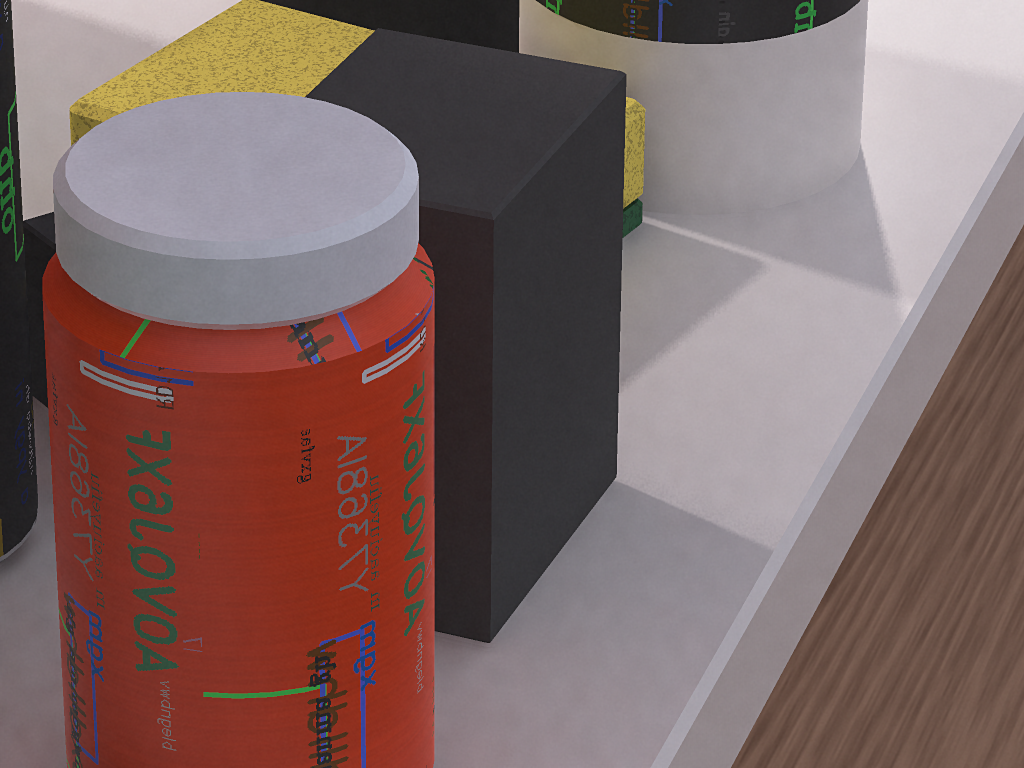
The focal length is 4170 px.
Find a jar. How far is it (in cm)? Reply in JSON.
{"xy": [242, 439], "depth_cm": 63.4}
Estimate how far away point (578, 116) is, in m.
0.734
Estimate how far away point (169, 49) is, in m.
0.893
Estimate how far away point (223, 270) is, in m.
0.623
